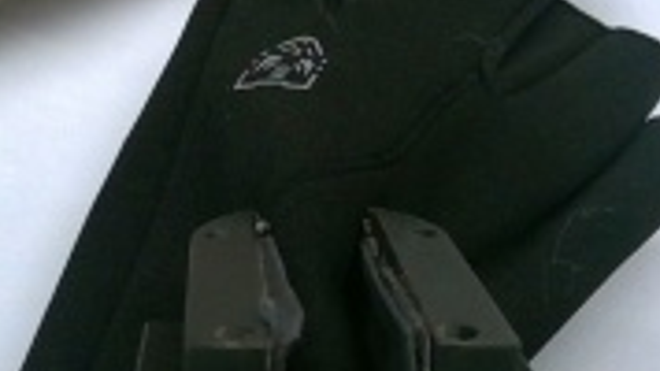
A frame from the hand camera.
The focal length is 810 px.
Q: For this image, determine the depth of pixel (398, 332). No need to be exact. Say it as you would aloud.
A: eight centimetres
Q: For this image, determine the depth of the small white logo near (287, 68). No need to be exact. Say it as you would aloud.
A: twelve centimetres
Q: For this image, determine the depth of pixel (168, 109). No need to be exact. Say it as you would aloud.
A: thirteen centimetres
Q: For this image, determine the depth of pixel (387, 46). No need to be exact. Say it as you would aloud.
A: thirteen centimetres
